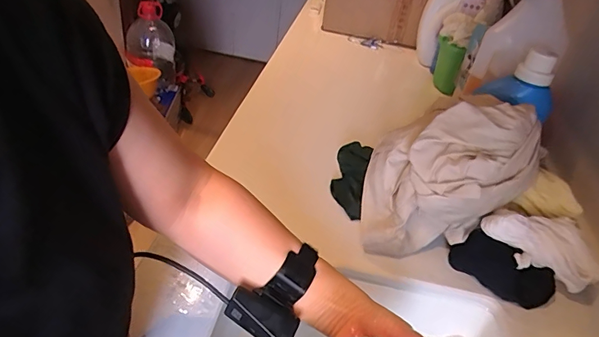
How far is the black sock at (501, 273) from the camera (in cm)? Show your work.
Endpoints: (454, 244), (547, 302)
Real span: about 14.2 cm
Span in the image = sqrt((547 - 454)^2 + (302 - 244)^2) = 110 px
Focal length: about 420 px
Distance = focal length * real span / span in the image = 420 * 14.2 / 110 = 54.2 cm
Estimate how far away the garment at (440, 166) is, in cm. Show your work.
Endpoints: (362, 247), (532, 106)
Real span: about 29.7 cm
Span in the image = sqrt((532 - 362)^2 + (247 - 106)^2) = 221 px
Distance = focal length * real span / span in the image = 420 * 29.7 / 221 = 56.4 cm
